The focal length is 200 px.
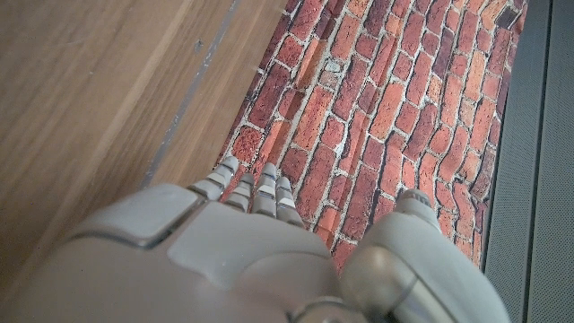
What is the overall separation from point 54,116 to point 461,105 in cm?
92.6

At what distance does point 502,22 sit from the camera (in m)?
0.76

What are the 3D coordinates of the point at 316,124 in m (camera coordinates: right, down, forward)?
(0.071, -0.114, 0.554)

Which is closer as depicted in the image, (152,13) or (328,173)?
(152,13)

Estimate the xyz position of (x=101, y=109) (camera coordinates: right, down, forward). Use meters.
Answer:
(-0.133, -0.039, 0.140)

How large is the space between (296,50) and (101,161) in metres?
0.56

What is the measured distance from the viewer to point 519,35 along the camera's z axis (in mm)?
757

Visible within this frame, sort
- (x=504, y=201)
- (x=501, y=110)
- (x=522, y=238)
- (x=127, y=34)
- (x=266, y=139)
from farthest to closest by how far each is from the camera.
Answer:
(x=504, y=201) → (x=522, y=238) → (x=501, y=110) → (x=266, y=139) → (x=127, y=34)

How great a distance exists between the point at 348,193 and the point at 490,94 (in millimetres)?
648

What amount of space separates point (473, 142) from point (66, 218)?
3.107 ft

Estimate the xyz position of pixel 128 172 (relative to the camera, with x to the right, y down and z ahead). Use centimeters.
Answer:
(-15.7, 0.4, 19.3)

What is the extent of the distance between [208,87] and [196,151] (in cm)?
10.6

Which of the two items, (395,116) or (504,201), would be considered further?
(504,201)

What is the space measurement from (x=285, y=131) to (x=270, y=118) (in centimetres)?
5.2

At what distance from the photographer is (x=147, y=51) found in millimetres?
161

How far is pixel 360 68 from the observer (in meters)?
0.61

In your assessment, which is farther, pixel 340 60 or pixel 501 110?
pixel 501 110

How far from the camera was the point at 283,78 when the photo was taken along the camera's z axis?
56.8 centimetres

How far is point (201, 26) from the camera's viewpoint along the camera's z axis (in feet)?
0.72

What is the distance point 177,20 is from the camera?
0.18 meters

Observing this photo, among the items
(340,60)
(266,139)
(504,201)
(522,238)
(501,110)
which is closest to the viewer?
(266,139)

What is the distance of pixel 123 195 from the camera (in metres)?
0.20

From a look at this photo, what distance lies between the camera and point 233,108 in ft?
1.53
